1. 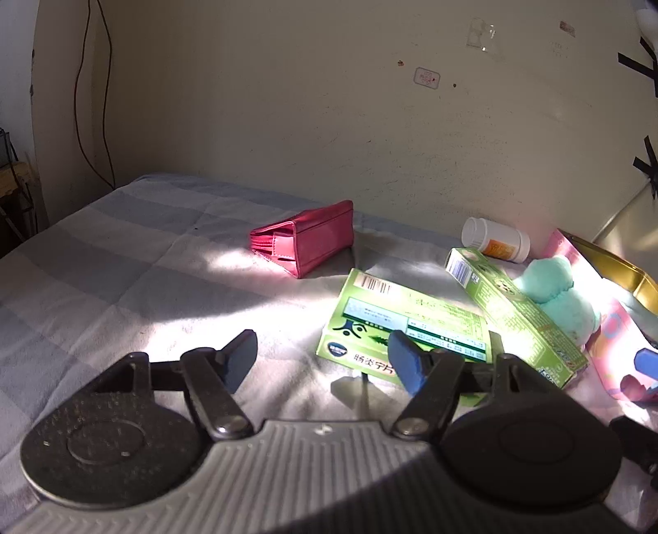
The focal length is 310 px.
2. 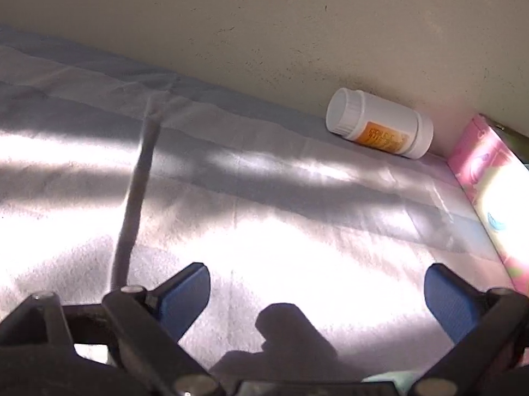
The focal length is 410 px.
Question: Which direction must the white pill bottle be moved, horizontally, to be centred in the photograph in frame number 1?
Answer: left

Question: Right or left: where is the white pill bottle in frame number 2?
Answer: right

